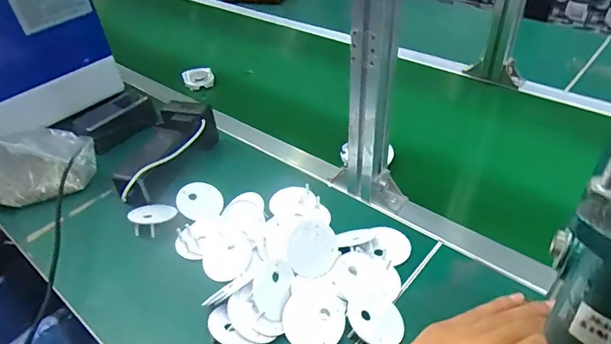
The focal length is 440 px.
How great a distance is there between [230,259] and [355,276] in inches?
5.84

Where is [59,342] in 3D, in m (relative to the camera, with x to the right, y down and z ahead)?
(-0.370, 0.256, 0.665)

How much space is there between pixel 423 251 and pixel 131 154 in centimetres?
44.7

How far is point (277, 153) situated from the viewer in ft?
2.449

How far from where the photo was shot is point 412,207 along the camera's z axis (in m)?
0.587

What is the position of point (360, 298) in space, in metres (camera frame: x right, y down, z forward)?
(0.058, 0.133, 0.464)

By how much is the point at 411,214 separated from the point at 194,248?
0.280 metres

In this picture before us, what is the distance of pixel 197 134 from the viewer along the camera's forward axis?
657mm

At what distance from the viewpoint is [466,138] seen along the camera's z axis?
934mm

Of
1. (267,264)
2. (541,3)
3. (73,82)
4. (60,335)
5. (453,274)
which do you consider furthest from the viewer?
(541,3)

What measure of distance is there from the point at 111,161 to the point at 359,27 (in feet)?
1.342

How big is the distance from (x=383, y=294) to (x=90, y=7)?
63.6 centimetres

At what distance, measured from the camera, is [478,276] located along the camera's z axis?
51.1 cm

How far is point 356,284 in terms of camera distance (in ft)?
1.569

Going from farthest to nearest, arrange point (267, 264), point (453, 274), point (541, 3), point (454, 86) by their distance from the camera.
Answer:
point (541, 3)
point (454, 86)
point (453, 274)
point (267, 264)

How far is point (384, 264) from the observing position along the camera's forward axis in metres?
0.508

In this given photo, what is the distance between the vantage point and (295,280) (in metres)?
0.478

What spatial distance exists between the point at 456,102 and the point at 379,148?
0.405 metres

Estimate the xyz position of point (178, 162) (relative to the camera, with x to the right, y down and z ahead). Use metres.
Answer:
(-0.184, -0.014, 0.638)

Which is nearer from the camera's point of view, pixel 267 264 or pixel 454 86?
pixel 267 264

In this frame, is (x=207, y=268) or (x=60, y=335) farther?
(x=60, y=335)

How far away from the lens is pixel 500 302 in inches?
13.81

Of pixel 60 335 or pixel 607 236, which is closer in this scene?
pixel 607 236
